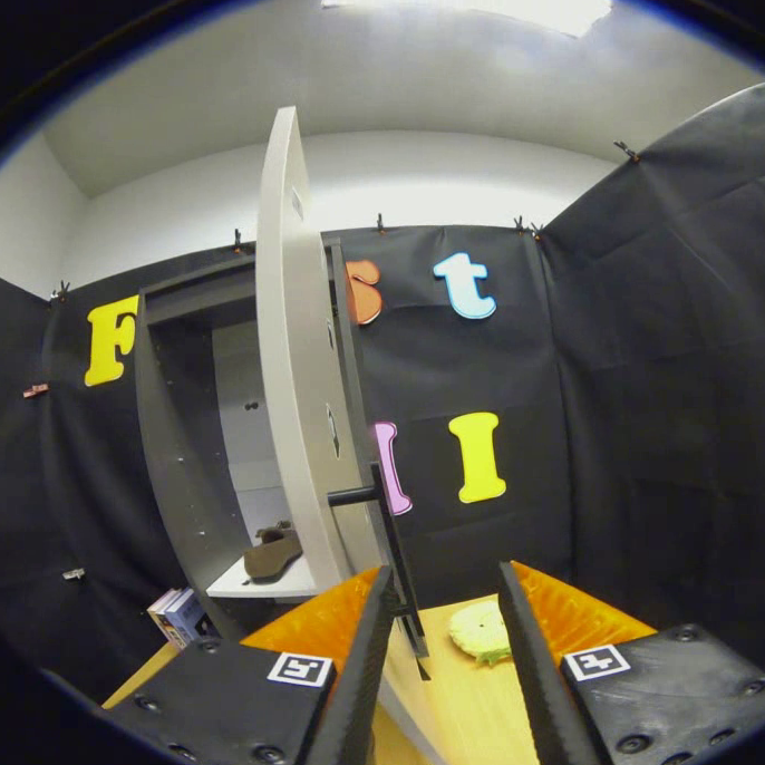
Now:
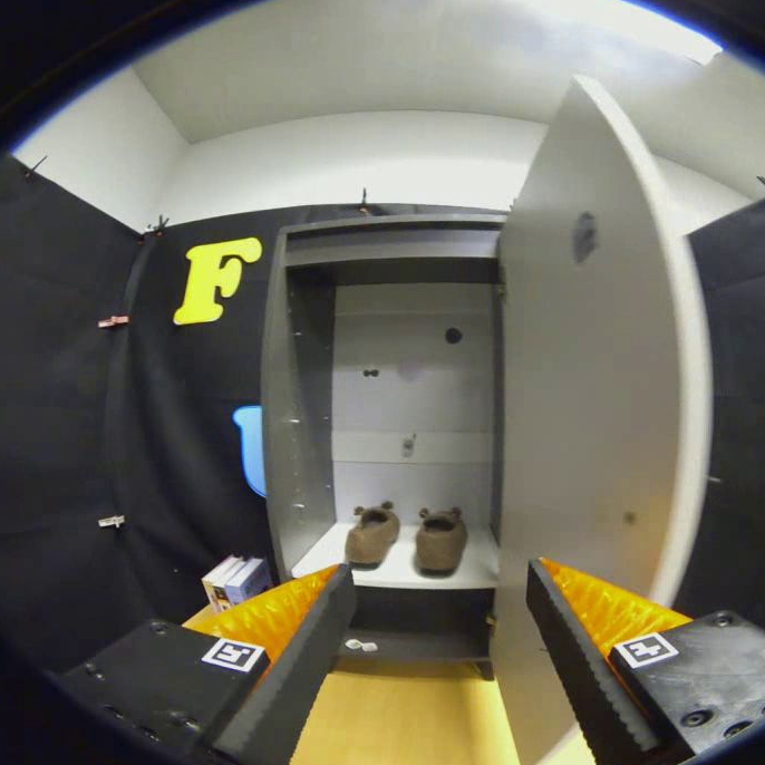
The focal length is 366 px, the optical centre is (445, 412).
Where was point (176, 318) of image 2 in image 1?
[87, 380]
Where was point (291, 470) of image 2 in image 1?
[186, 503]
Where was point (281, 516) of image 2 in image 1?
[185, 545]
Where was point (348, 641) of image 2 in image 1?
hidden
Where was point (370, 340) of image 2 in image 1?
[246, 376]
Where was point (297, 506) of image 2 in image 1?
[199, 534]
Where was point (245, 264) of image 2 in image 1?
[137, 317]
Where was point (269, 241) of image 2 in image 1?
[154, 292]
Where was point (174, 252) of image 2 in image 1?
[77, 316]
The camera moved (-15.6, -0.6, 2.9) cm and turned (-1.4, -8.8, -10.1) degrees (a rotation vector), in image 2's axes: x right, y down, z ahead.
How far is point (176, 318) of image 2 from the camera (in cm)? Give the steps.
In image 1: (87, 380)
Lens distortion: too large to triangulate
Estimated depth ≈ 83.8 cm
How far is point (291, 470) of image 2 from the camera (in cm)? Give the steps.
In image 1: (186, 503)
Lens distortion: too large to triangulate
Estimated depth ≈ 57.7 cm
